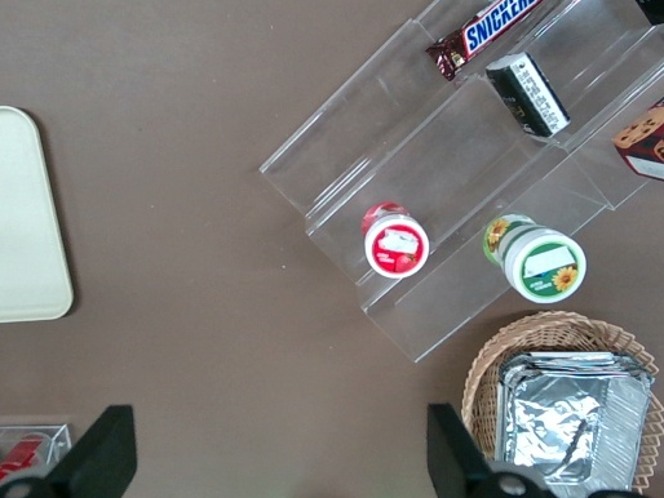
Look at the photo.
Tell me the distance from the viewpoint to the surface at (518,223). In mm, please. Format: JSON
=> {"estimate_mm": 421}
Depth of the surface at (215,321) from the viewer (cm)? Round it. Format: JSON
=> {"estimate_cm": 64}
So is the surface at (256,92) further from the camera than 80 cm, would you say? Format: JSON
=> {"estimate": false}
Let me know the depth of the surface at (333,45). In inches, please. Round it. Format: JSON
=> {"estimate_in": 21}
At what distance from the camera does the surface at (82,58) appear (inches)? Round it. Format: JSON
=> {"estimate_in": 21}
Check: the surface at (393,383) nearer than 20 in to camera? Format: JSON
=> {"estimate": false}
